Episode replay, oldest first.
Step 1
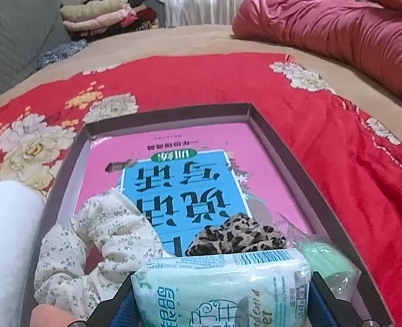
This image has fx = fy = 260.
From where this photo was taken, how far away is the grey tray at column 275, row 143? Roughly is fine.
0.27 m
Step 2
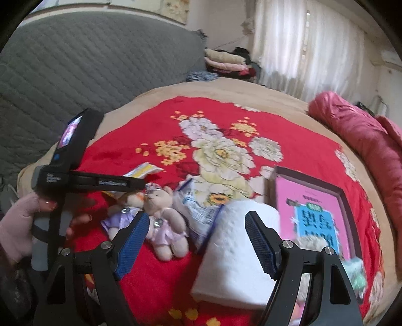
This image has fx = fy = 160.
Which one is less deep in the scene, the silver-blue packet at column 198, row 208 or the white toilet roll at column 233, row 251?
the white toilet roll
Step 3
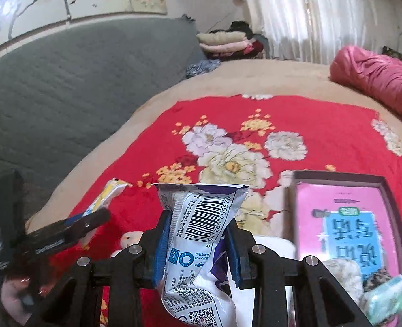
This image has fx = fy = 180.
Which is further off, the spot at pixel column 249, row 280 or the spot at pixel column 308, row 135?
the spot at pixel column 308, row 135
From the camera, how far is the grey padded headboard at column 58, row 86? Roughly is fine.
0.47 m
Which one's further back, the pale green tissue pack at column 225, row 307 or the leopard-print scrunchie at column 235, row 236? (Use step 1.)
the leopard-print scrunchie
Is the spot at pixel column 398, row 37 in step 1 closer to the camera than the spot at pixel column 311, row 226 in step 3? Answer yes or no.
no
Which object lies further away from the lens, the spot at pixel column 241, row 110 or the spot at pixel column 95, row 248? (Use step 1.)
the spot at pixel column 241, row 110
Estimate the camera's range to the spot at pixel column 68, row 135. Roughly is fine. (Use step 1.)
0.38 m
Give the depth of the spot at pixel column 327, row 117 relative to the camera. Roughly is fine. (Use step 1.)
0.36 m
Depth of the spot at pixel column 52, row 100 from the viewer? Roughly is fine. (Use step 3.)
0.46 m
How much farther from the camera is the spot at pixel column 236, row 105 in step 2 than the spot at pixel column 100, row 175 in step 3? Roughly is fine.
0.22 m
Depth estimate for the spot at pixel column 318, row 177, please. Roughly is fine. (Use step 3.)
0.27 m
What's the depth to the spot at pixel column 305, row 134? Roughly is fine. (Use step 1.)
0.31 m
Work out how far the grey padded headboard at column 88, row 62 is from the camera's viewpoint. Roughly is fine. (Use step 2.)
0.40 m
